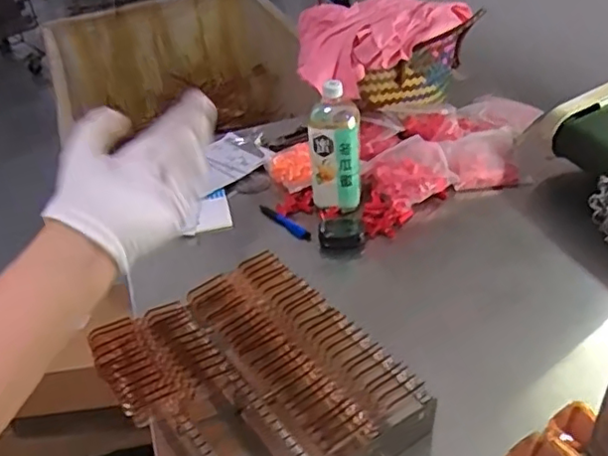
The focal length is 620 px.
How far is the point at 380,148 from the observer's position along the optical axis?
1149mm

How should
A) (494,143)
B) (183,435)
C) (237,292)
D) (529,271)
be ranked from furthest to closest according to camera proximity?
(494,143)
(529,271)
(237,292)
(183,435)

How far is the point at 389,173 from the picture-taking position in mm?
1106

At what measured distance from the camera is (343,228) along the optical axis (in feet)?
3.33

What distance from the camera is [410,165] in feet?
3.65

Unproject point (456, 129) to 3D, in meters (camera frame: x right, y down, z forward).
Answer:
(0.283, -0.183, 1.159)

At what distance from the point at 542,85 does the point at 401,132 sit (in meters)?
0.96

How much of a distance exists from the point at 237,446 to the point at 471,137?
725mm

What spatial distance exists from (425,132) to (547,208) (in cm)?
25.9

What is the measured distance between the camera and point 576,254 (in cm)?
112.4

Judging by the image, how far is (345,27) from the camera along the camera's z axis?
1128 millimetres

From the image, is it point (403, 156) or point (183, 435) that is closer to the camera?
point (183, 435)

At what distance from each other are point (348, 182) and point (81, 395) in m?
0.59

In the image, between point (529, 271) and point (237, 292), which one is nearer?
point (237, 292)

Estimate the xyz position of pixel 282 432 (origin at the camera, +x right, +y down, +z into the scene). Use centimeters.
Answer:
(-2.3, 21.6, 65.7)

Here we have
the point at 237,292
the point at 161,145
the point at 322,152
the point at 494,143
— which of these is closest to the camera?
the point at 161,145

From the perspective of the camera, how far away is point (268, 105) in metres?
2.55

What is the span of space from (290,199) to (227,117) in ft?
3.44

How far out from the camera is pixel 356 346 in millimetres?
698

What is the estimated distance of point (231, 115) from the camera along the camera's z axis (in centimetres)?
208.4

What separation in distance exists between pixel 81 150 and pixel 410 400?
0.42 metres

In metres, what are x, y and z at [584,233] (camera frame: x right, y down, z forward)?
(0.497, 0.010, 1.114)

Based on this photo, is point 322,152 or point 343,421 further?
point 322,152
